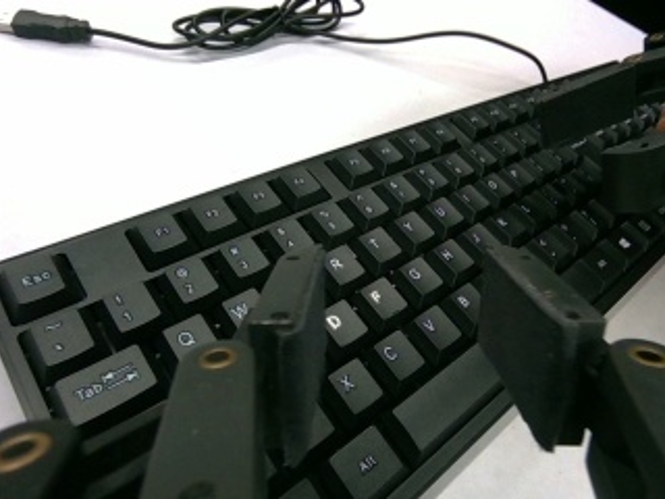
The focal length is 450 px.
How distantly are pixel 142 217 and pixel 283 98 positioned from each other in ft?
0.41

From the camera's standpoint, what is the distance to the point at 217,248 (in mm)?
162

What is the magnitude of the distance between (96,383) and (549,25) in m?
0.47

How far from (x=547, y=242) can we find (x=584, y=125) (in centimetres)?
5.2

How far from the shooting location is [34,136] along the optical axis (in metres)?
0.21

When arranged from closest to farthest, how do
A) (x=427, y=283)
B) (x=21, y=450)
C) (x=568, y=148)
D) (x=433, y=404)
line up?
(x=21, y=450), (x=433, y=404), (x=427, y=283), (x=568, y=148)

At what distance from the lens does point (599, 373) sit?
6.6 centimetres

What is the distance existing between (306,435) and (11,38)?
272mm

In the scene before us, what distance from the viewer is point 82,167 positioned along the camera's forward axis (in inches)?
7.86

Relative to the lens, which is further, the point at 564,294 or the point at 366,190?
the point at 366,190

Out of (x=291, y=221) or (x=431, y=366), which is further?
(x=291, y=221)

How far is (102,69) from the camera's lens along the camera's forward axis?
9.61 inches

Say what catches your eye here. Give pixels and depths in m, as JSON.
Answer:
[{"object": "letter keys", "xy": [375, 298], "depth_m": 0.158}]

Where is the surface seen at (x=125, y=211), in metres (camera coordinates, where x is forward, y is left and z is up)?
(0.189, 0.083, 0.016)

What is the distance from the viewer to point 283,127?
0.24 meters

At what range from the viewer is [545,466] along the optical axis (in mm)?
152

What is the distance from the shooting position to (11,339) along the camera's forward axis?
5.21 inches

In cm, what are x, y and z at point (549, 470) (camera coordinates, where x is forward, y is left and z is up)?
(15.1, -7.6, -7.8)
